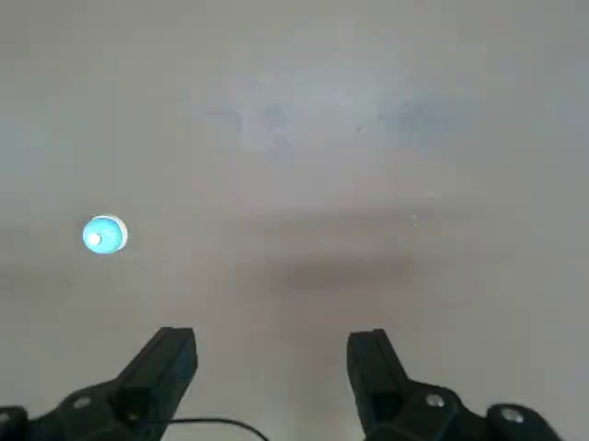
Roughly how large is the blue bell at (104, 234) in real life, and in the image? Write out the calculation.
Real span ≈ 6.0 cm
Edge pixels: (104, 215), (104, 253)
Span in the image = 253 - 215 = 38 px
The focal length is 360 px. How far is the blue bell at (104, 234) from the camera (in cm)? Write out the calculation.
Depth = focal length * real span / span in the image = 360 * 6.0 / 38 = 56.8 cm
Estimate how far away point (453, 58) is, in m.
0.499
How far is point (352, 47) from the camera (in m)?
0.504
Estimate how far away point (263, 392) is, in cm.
62.3
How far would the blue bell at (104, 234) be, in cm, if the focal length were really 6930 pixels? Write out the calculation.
Depth = focal length * real span / span in the image = 6930 * 6.0 / 38 = 1094.2 cm
